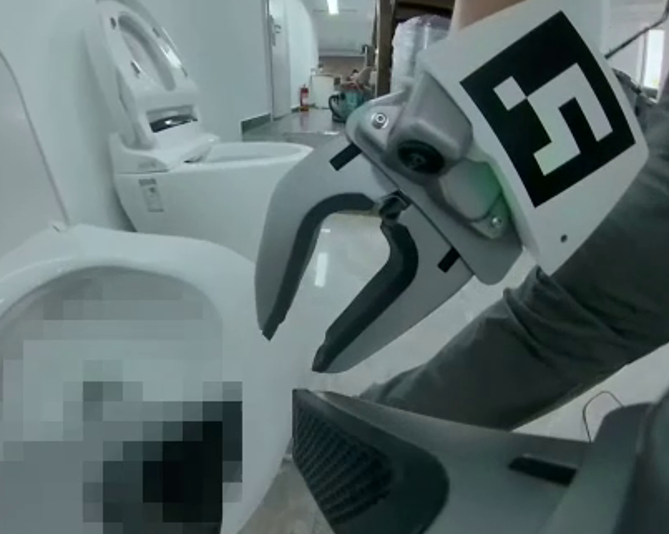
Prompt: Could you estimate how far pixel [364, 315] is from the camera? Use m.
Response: 0.147 m

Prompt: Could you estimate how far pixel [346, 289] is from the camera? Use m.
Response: 0.837 m

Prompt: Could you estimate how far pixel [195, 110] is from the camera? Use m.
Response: 0.727 m

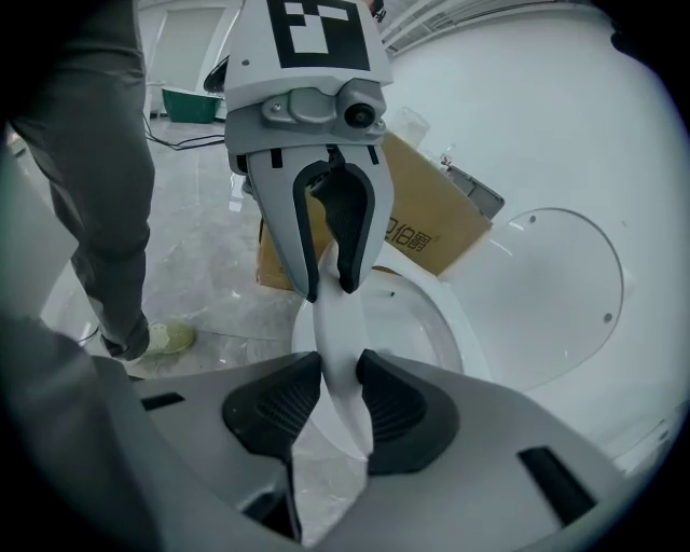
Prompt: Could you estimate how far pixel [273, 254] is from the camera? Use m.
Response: 0.529 m

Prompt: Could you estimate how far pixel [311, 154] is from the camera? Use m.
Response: 0.091 m

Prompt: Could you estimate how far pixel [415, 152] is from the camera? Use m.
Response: 0.328 m

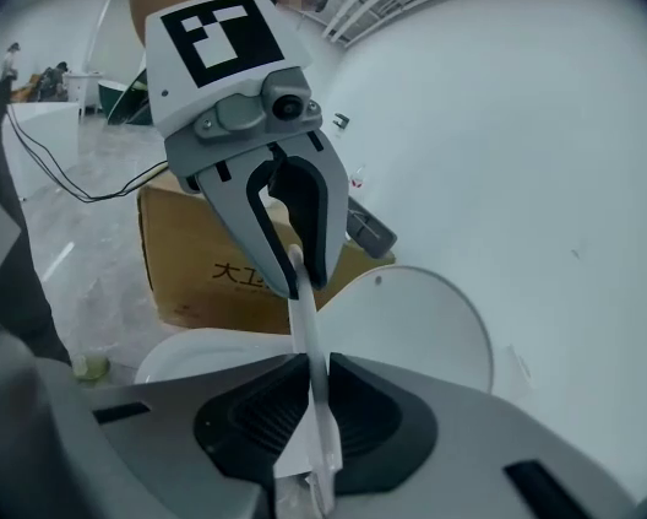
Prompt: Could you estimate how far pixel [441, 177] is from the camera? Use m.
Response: 0.572 m

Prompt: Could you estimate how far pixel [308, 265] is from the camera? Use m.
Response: 0.136 m

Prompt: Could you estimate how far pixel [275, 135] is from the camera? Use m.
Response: 0.103 m

